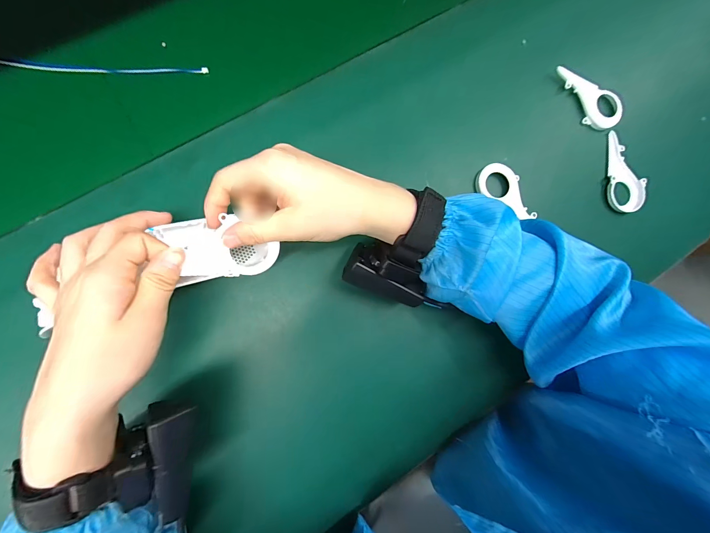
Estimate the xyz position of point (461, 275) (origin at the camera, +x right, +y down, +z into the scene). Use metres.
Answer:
(0.081, 0.007, 0.233)

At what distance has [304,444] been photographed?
0.307 metres

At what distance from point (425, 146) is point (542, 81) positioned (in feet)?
0.527

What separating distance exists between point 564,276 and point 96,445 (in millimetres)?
340

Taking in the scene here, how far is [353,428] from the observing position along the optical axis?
1.026 ft

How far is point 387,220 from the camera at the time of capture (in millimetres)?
224

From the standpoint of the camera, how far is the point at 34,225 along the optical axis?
0.903 ft

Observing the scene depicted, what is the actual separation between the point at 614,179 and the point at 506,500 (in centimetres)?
35.6

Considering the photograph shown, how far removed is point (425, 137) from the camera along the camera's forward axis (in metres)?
0.342

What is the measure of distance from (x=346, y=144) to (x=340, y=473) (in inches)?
13.28

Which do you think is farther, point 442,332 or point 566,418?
point 442,332

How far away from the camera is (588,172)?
0.368 metres

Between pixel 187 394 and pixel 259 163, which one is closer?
pixel 259 163

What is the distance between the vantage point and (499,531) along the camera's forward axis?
0.630ft

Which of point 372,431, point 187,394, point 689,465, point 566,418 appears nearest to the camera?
point 689,465

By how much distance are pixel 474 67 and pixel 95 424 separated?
1.509ft

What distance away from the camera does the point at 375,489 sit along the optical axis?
0.985ft

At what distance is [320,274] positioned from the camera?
0.307 meters

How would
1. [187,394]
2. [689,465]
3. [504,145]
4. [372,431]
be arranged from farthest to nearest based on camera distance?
[504,145], [372,431], [187,394], [689,465]

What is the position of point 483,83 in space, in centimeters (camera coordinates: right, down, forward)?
(14.7, -21.0, 34.9)

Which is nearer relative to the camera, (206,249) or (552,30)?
(206,249)

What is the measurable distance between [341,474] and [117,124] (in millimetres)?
422

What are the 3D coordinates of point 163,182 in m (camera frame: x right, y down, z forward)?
(-0.176, -0.077, 0.281)
